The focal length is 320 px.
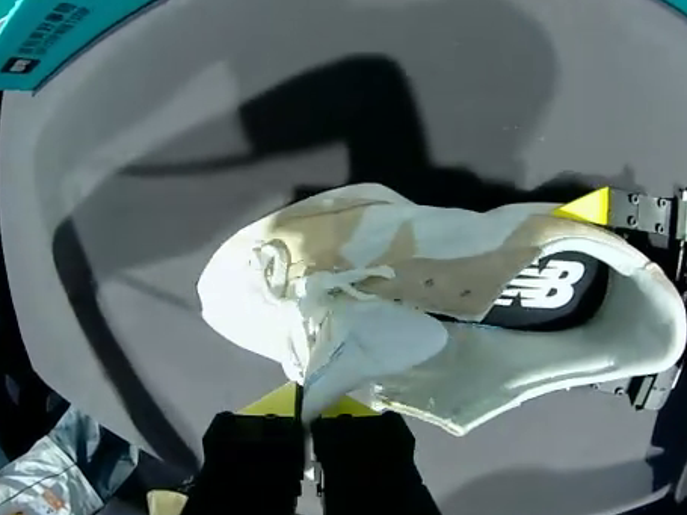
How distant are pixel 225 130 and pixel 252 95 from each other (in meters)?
0.04

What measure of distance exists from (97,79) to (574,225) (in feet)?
1.52

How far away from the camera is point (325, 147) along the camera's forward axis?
21.2 centimetres

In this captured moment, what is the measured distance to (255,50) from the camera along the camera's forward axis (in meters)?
0.20

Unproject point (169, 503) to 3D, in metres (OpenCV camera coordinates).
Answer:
(-0.902, 1.312, 1.131)

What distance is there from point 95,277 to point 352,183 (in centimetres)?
33.1

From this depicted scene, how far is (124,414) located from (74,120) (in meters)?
0.43

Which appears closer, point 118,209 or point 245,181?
point 245,181

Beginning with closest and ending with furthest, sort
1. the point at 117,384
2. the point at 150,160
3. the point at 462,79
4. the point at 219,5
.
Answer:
the point at 462,79 → the point at 219,5 → the point at 150,160 → the point at 117,384

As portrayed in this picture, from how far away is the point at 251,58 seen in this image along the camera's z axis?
0.21 meters

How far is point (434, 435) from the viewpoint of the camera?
240 millimetres

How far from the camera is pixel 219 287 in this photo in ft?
0.61

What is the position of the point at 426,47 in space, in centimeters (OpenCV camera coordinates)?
(5.8, -14.2, 17.8)

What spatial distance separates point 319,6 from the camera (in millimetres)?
186

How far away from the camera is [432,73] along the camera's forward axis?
0.18 metres

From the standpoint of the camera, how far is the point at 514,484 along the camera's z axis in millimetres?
232

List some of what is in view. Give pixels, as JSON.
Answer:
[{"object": "tongue", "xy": [364, 342]}]

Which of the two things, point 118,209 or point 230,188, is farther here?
point 118,209
